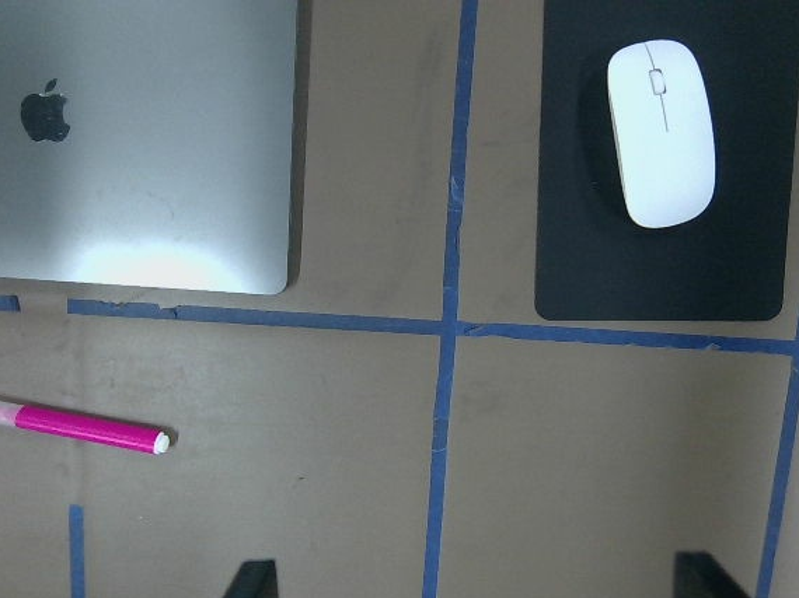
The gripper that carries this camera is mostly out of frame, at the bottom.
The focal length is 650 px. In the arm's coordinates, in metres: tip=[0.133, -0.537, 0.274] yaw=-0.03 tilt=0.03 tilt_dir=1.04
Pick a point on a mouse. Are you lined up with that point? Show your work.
Mouse: at (660, 132)
Going straight down, the gripper lands at: (436, 387)
Gap right in the picture ~ 0.137 m
Gap up in the picture ~ 0.157 m
Picture right, in the arm's axes = (cos(yaw), sin(yaw)) = (cos(-0.03), sin(-0.03)) = (1.000, -0.030)
Picture up, in the arm's axes = (-sin(yaw), cos(yaw)) = (0.030, 1.000)
Move = gap right * picture right + gap up * picture up = 0.137 * (1.000, -0.030) + 0.157 * (0.030, 1.000) = (0.142, 0.153) m
Goal = tip + move = (0.133, -0.537) + (0.142, 0.153) = (0.275, -0.384) m
Length of the move = sqrt(0.142**2 + 0.153**2) = 0.209 m
Lined up (within 0.02 m)? 0.209 >= 0.02, so no
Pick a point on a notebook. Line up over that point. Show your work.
Notebook: at (140, 140)
Going straight down, the gripper lands at: (436, 387)
Gap right in the picture ~ -0.181 m
Gap up in the picture ~ 0.162 m
Picture right, in the arm's axes = (cos(yaw), sin(yaw)) = (cos(-0.03), sin(-0.03)) = (1.000, -0.030)
Picture up, in the arm's axes = (-sin(yaw), cos(yaw)) = (0.030, 1.000)
Move = gap right * picture right + gap up * picture up = -0.181 * (1.000, -0.030) + 0.162 * (0.030, 1.000) = (-0.176, 0.167) m
Goal = tip + move = (0.133, -0.537) + (-0.176, 0.167) = (-0.043, -0.370) m
Length of the move = sqrt((-0.176)**2 + 0.167**2) = 0.243 m
Lined up to begin with (within 0.02 m)? 0.243 >= 0.02, so no
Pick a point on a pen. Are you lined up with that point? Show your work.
Pen: at (76, 420)
Going straight down, the gripper lands at: (436, 387)
Gap right in the picture ~ -0.238 m
Gap up in the picture ~ -0.016 m
Picture right, in the arm's axes = (cos(yaw), sin(yaw)) = (cos(-0.03), sin(-0.03)) = (1.000, -0.030)
Picture up, in the arm's axes = (-sin(yaw), cos(yaw)) = (0.030, 1.000)
Move = gap right * picture right + gap up * picture up = -0.238 * (1.000, -0.030) + (-0.016) * (0.030, 1.000) = (-0.238, -0.009) m
Goal = tip + move = (0.133, -0.537) + (-0.238, -0.009) = (-0.105, -0.546) m
Length of the move = sqrt((-0.238)**2 + (-0.009)**2) = 0.238 m
Lined up (within 0.02 m)? 0.238 >= 0.02, so no
